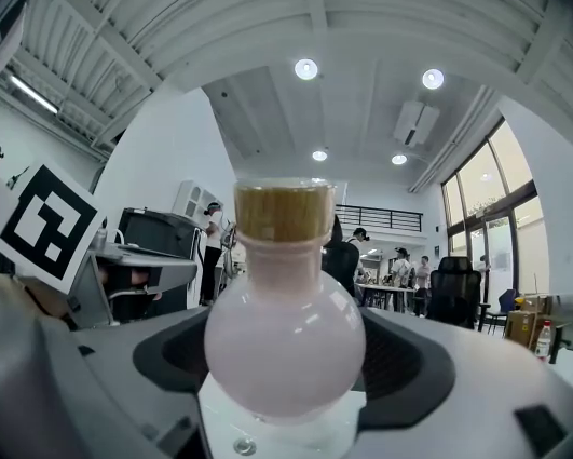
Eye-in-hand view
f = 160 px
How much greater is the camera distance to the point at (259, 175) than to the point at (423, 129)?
by 11.5 feet
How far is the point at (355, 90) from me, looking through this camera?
About 12.1 feet from the camera.
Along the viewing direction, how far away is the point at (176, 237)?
Estimated at 3.6 feet.
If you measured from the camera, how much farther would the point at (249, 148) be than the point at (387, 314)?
22.1 feet.
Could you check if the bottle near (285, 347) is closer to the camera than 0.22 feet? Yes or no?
Yes
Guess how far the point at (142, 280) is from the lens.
I'd estimate 0.4 feet.
